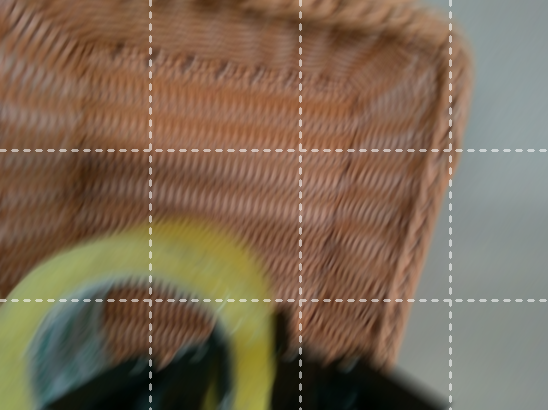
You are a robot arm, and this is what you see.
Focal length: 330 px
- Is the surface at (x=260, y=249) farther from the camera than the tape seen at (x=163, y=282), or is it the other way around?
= surface at (x=260, y=249)
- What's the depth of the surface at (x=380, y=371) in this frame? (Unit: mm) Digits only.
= 103
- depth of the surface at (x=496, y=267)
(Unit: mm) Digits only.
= 245
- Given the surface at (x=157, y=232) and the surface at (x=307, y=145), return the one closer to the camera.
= surface at (x=157, y=232)
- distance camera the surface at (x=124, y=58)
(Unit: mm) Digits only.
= 202
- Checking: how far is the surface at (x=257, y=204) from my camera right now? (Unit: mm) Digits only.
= 226
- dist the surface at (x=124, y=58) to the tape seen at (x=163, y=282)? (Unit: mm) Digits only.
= 155
